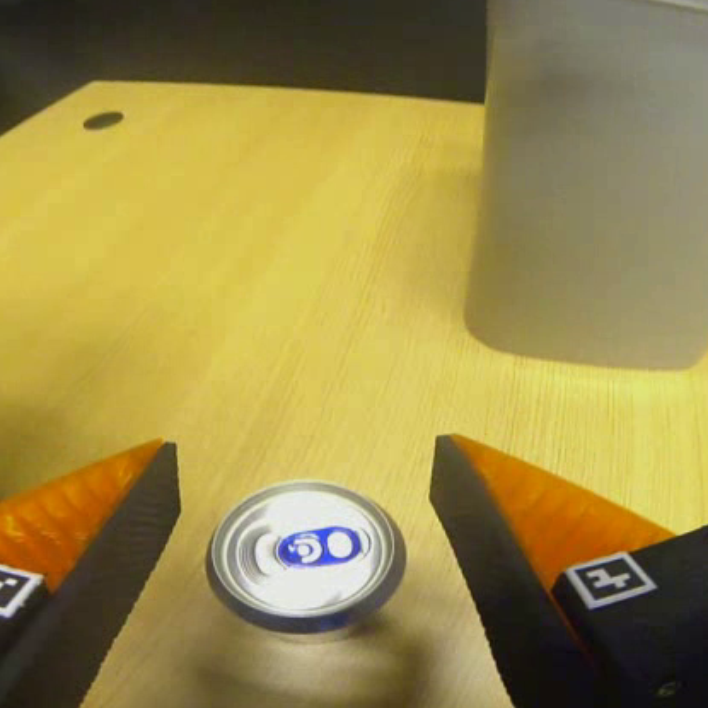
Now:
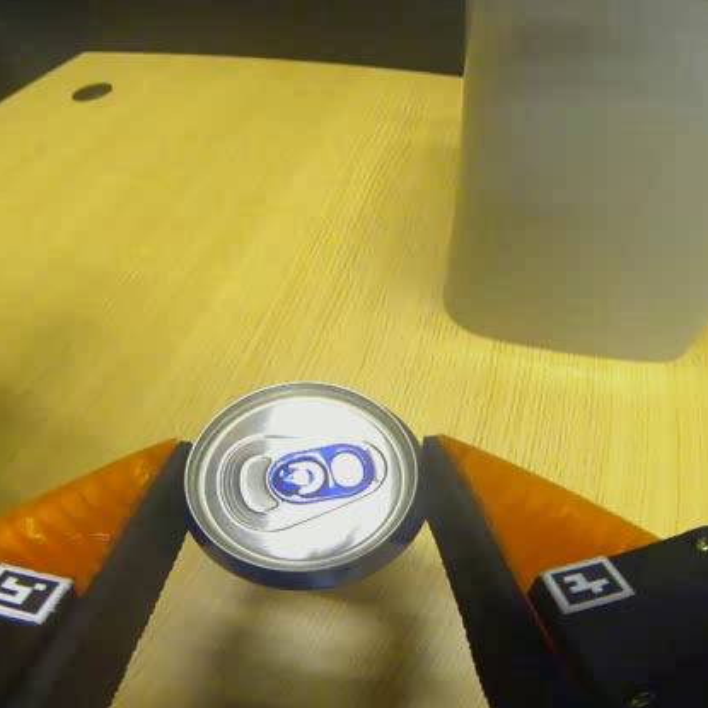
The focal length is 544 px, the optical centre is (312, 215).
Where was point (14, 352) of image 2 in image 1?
[38, 374]
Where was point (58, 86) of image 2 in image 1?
[69, 114]
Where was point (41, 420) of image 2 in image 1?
[68, 441]
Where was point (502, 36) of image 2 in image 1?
[522, 58]
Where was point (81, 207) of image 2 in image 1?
[100, 232]
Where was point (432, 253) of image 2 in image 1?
[450, 272]
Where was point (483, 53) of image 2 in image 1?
[504, 75]
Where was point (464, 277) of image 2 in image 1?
[485, 295]
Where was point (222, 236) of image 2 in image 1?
[243, 259]
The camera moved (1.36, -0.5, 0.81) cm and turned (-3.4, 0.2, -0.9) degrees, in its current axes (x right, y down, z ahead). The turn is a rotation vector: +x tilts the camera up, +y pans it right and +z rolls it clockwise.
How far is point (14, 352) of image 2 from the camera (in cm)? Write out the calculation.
Match in image 1: (38, 374)
Lens distortion: too large to triangulate
Depth by eye ≈ 32.4 cm
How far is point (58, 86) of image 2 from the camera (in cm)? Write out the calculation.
Match in image 1: (69, 114)
Lens distortion: too large to triangulate
Depth by eye ≈ 67.0 cm
